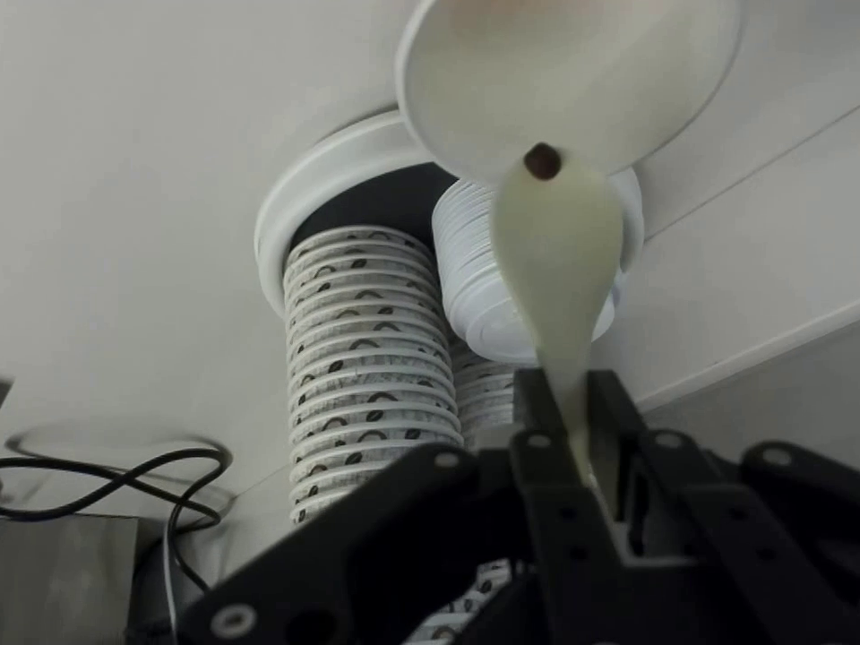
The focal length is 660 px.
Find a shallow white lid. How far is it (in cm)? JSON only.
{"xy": [589, 74], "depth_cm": 20.2}
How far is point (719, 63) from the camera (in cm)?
17.9
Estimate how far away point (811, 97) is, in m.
0.318
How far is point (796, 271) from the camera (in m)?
0.402
